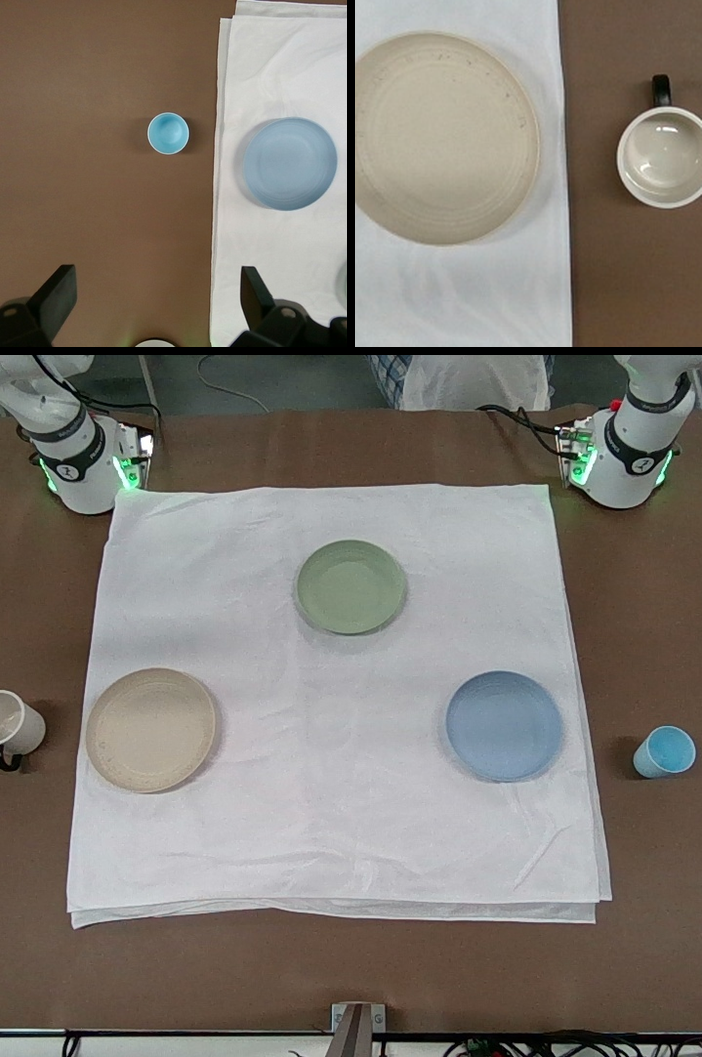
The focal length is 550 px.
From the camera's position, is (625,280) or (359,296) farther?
(359,296)

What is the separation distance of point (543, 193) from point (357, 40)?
25.4 cm

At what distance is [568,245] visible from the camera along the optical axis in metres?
0.624

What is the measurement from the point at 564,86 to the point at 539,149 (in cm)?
7.2

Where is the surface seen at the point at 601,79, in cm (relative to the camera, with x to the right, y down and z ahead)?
(7.9, -10.0, 59.7)

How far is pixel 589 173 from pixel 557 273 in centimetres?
12.0

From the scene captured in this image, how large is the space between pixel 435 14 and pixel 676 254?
36.5 cm

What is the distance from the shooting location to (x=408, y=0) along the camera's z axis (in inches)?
24.60

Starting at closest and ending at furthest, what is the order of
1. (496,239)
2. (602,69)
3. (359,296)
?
(602,69), (496,239), (359,296)

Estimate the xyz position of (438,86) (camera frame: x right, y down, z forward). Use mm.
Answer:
(-93, -91, 626)

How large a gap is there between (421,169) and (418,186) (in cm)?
1.9

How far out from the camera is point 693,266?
1.963 ft

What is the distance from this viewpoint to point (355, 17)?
64.0 centimetres

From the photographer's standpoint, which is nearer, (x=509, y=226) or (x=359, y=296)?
(x=509, y=226)

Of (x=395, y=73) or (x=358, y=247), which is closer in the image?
(x=395, y=73)

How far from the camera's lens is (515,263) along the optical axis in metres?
0.635

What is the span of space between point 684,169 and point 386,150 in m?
0.325

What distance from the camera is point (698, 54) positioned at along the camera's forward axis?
1.877 feet

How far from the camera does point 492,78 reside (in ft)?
2.007

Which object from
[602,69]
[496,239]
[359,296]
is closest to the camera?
[602,69]

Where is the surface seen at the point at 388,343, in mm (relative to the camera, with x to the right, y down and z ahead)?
(-164, 203, 680)

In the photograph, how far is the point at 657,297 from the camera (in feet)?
2.007

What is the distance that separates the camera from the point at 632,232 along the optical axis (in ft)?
2.000
